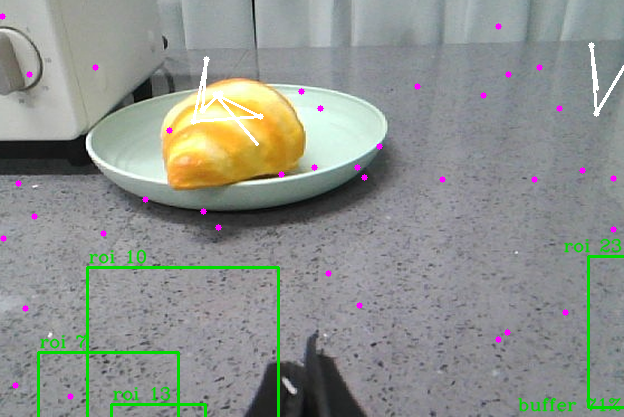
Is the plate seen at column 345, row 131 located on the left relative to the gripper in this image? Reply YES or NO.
NO.
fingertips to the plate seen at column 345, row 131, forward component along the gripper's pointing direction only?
0.308 metres.
